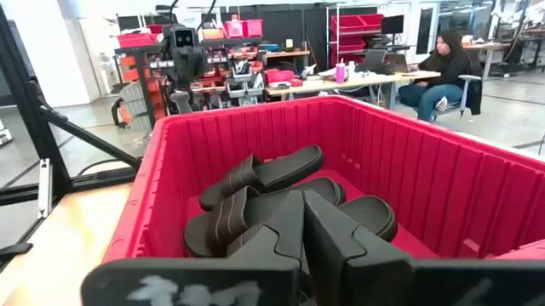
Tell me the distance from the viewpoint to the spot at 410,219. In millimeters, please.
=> 472 mm
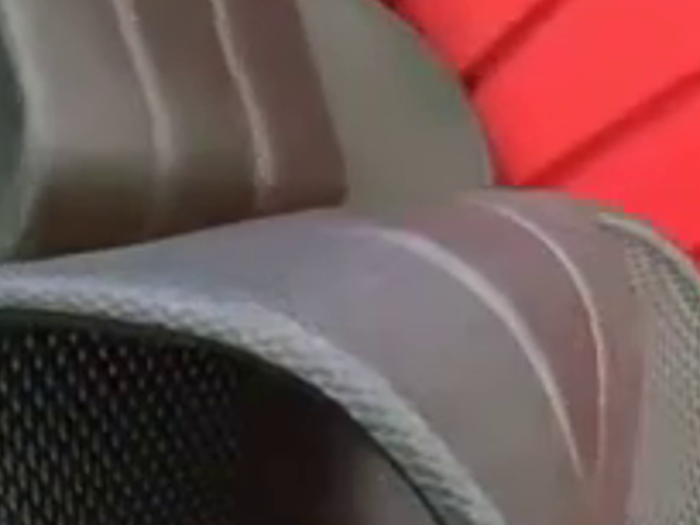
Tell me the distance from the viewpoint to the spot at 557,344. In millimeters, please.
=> 114 mm
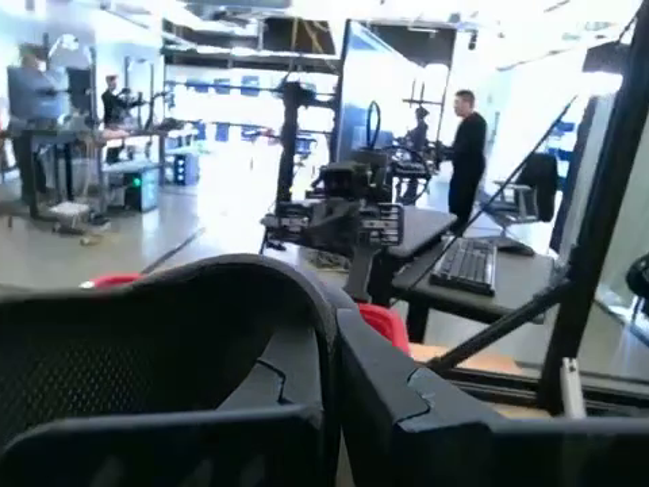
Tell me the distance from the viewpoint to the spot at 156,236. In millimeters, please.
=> 3859 mm
